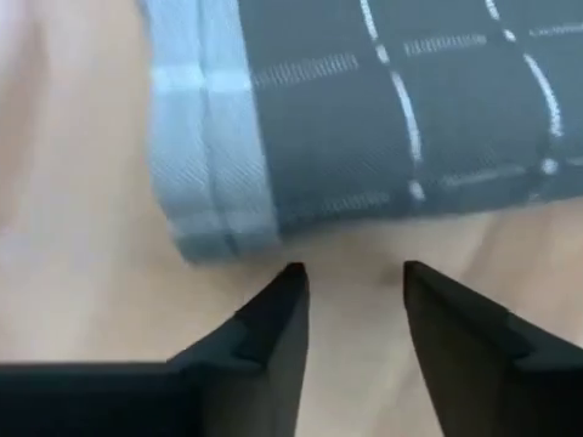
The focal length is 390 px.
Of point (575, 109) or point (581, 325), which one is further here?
point (581, 325)

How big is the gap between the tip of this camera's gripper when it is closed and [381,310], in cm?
1.0

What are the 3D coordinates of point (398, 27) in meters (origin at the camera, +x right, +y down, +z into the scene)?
(0.025, -0.044, 0.089)

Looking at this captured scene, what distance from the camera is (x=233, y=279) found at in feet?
0.350

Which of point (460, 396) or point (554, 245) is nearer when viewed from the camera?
point (460, 396)

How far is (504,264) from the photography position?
108mm

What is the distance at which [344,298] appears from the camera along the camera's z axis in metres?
0.108

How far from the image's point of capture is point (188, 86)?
0.277 feet

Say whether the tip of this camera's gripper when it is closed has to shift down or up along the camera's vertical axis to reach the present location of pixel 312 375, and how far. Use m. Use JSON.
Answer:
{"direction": "down", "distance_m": 0.026}

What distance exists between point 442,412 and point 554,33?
0.296ft

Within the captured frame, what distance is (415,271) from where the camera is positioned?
0.098m

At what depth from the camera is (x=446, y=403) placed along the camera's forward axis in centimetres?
7.8

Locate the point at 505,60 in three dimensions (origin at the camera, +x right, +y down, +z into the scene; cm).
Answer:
(4.9, -3.6, 8.5)

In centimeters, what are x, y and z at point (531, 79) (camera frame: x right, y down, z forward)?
(5.4, -3.1, 8.4)

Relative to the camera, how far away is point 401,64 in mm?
86

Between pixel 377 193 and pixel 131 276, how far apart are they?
0.067 meters

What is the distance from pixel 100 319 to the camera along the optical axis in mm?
107

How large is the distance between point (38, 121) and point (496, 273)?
12.6cm

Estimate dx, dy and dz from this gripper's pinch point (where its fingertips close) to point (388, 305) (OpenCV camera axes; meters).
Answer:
(0.008, 0.006, 0.001)

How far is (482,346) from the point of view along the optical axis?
64 millimetres

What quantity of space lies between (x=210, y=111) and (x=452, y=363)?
0.232 feet

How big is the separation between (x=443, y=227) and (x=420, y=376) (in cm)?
4.5

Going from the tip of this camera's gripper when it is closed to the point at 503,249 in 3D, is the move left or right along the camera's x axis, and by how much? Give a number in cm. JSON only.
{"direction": "right", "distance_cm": 4.2}
